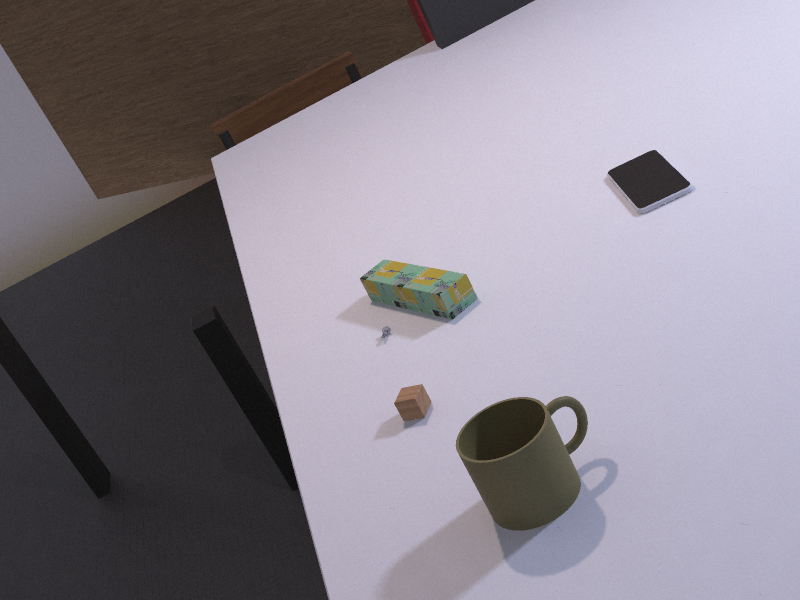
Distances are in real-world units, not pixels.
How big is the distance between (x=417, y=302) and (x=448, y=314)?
0.202ft

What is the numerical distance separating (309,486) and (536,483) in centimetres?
33.3

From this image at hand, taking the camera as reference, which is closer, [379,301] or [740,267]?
[740,267]

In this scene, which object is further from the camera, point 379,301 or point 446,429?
point 379,301

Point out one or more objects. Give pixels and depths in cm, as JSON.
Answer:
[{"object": "mug", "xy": [529, 471], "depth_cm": 102.0}, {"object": "box", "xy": [419, 288], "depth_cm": 147.7}]

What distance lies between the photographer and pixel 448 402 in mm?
1292

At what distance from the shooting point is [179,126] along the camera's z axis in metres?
5.793

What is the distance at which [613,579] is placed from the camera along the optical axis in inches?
37.38

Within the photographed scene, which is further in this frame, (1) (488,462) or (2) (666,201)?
(2) (666,201)

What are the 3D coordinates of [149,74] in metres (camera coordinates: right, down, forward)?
(-1.229, -1.106, 5.671)

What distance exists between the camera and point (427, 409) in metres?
1.295

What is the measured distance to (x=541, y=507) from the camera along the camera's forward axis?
3.401 feet

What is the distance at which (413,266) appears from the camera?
1.542 m

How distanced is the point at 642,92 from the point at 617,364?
0.736 m

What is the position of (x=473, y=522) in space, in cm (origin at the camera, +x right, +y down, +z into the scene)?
(6.9, 21.0, 109.3)

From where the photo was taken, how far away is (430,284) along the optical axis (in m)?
1.473

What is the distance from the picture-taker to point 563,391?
121.1 centimetres

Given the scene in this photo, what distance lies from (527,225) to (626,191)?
0.477 feet
